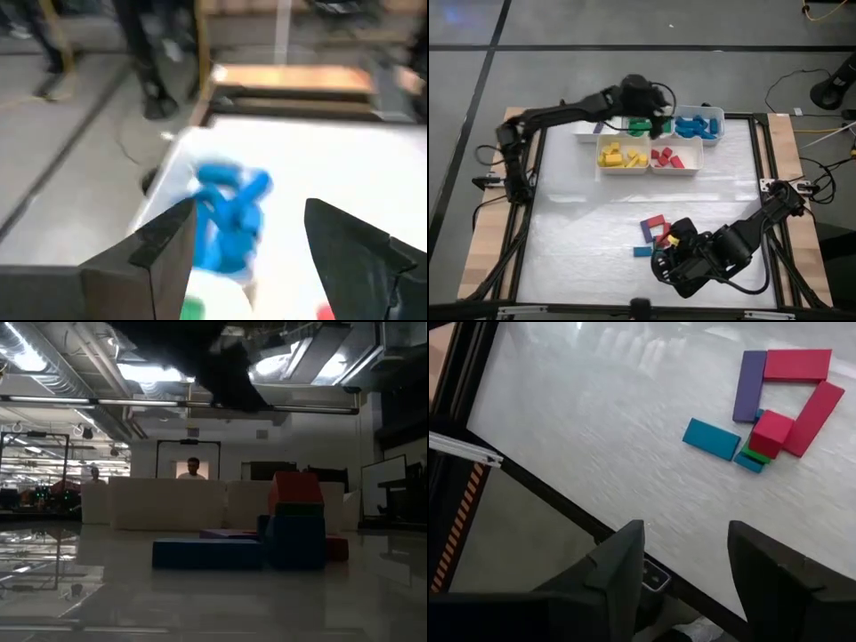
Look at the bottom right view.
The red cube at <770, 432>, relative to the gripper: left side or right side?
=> Right, as far as I can tell.
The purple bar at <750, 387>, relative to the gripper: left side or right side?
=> Right, as far as I can tell.
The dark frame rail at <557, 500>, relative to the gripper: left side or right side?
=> Left, as far as I can tell.
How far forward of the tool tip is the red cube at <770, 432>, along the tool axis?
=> The red cube at <770, 432>: 16.6 centimetres.
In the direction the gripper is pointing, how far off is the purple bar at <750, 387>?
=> Around 22.7 centimetres forward.
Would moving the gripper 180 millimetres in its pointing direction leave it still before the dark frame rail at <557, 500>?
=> Yep.
